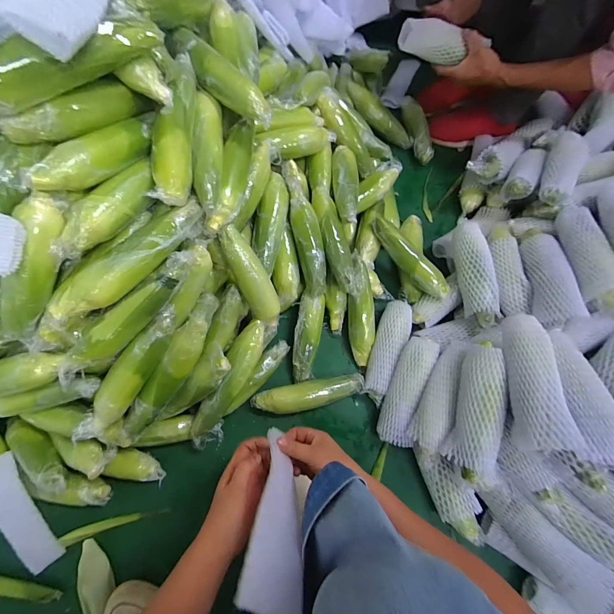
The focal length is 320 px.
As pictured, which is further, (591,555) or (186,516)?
(186,516)

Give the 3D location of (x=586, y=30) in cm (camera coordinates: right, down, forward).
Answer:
(57.3, -56.9, 68.7)

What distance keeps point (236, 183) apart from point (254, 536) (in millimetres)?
518

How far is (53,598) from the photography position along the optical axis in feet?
1.792

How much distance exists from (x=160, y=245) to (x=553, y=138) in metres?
0.955

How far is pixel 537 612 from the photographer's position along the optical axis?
21.62 inches

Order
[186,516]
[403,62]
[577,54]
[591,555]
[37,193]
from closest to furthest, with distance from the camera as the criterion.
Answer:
[37,193] → [591,555] → [186,516] → [577,54] → [403,62]

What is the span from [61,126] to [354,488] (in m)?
0.575

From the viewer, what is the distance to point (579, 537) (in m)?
0.508

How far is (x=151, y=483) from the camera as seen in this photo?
610 mm

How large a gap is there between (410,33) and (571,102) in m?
0.529

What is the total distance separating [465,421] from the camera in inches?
21.61

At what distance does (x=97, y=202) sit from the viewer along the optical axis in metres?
0.434

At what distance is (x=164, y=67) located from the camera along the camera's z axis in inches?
18.42

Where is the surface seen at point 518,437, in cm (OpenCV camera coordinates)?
(33.5, 20.9, 51.8)

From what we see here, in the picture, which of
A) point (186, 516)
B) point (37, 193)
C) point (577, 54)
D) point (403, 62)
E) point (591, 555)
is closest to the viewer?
point (37, 193)

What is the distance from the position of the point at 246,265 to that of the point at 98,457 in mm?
425

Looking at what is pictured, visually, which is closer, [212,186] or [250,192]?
[212,186]

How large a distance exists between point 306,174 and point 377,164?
262mm

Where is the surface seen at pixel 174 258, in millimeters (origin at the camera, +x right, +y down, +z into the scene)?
(-203, -74, 479)

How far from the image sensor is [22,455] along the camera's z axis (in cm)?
56.4

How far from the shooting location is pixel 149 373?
51.0 cm

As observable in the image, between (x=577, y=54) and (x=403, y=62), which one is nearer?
(x=577, y=54)
